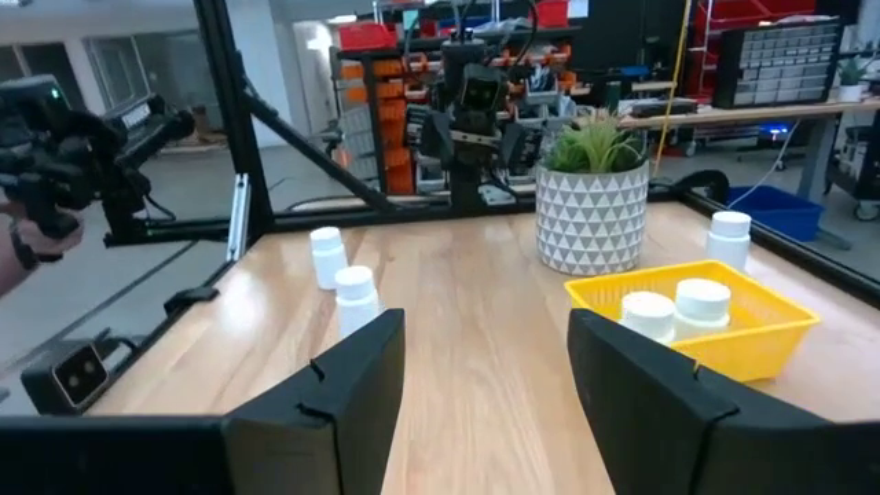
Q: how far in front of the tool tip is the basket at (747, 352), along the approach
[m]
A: 0.183 m.
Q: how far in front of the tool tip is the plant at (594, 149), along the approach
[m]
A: 0.410 m.
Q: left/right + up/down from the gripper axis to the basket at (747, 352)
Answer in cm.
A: 21.4 cm to the right / 13.1 cm down.
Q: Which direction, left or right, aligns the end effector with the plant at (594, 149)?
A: Right.
